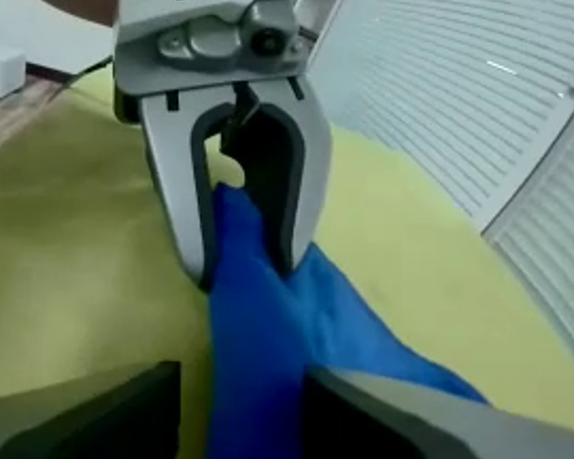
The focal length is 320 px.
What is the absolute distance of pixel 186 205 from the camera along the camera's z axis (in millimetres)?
144

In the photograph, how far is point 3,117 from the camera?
1.307m

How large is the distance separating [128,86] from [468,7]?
0.797m

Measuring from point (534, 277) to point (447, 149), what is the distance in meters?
0.298

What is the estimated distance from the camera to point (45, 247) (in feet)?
0.422

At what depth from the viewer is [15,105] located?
4.706ft

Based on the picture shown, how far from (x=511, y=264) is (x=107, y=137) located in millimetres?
570

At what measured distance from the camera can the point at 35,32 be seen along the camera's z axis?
5.026 feet

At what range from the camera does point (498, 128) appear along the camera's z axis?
1.675ft

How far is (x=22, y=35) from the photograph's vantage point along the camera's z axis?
1.510m

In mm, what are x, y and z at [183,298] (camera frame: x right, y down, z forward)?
(-50, 35, 152)

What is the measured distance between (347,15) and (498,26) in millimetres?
757

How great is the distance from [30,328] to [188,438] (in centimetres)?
7.5

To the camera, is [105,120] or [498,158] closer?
[105,120]

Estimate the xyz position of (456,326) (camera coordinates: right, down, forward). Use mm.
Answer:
(142, 81, 255)

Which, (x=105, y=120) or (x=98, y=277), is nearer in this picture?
(x=98, y=277)

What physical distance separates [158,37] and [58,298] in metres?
0.130

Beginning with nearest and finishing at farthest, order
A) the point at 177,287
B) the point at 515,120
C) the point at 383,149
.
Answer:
1. the point at 177,287
2. the point at 515,120
3. the point at 383,149

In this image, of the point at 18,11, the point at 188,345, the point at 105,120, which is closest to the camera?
the point at 188,345

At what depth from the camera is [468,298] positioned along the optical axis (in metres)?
0.302

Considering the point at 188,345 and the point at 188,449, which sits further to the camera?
the point at 188,345

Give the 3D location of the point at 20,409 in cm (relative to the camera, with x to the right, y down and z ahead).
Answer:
(-6.1, 4.4, 5.5)

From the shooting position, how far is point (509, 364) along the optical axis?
0.815 feet
